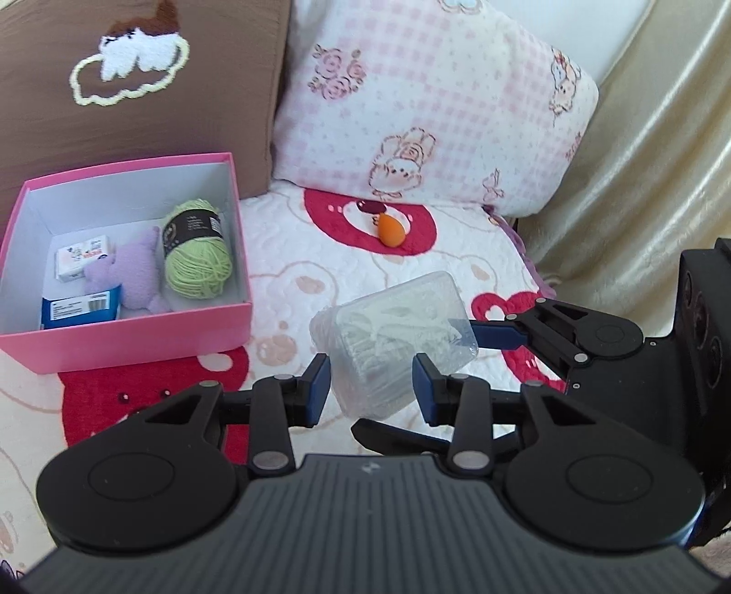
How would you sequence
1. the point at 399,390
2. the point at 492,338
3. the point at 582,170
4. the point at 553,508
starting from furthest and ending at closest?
the point at 582,170 > the point at 492,338 > the point at 399,390 > the point at 553,508

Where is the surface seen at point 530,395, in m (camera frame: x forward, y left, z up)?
(0.086, -0.046, -0.032)

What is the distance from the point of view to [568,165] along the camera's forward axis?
2.128 ft

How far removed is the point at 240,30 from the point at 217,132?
0.13 meters

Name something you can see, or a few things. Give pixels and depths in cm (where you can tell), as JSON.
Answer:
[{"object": "purple plush", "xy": [133, 274], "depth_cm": 31.2}, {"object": "pink box", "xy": [128, 338], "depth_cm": 24.7}, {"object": "clear plastic box", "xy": [393, 334]}, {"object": "pink checked pillow", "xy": [425, 105], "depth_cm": 45.3}, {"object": "orange sponge", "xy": [391, 231], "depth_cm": 50.4}]

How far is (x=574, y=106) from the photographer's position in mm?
519

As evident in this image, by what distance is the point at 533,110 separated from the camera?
19.77 inches

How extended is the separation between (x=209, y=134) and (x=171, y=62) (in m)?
0.11

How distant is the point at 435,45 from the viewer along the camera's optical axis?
38.1 cm

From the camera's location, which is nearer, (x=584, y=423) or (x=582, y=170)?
(x=584, y=423)

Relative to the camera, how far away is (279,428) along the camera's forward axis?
2.81 inches

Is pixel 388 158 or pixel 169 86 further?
pixel 388 158

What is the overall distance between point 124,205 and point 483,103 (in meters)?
0.55

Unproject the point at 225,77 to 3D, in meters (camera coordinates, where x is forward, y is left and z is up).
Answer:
(0.314, 0.164, 0.233)

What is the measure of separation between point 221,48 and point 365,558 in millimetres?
425

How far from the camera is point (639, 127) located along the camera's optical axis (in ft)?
1.84

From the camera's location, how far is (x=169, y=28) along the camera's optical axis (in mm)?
245

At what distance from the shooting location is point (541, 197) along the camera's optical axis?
27.03 inches
